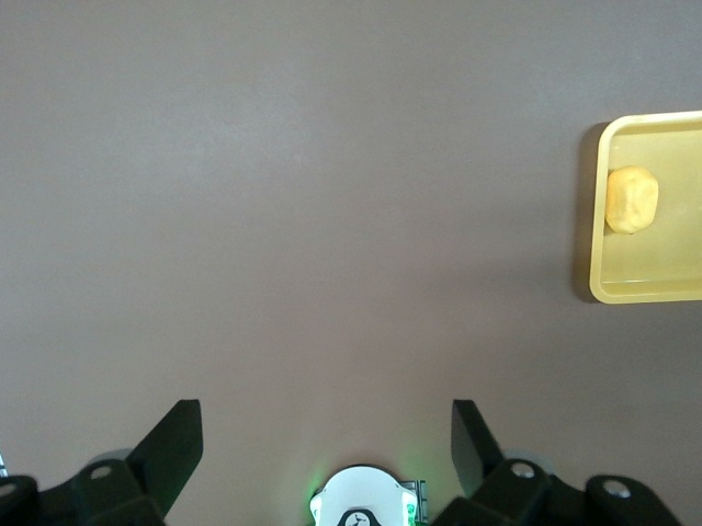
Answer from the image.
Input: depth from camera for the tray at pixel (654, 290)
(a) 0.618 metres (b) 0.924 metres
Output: a
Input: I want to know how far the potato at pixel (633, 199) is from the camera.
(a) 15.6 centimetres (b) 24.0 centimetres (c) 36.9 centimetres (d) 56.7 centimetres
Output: d
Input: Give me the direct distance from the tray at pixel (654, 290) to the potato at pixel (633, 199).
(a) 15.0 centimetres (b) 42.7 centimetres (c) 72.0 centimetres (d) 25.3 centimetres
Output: a
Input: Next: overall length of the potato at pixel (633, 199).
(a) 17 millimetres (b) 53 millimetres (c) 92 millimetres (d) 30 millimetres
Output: c
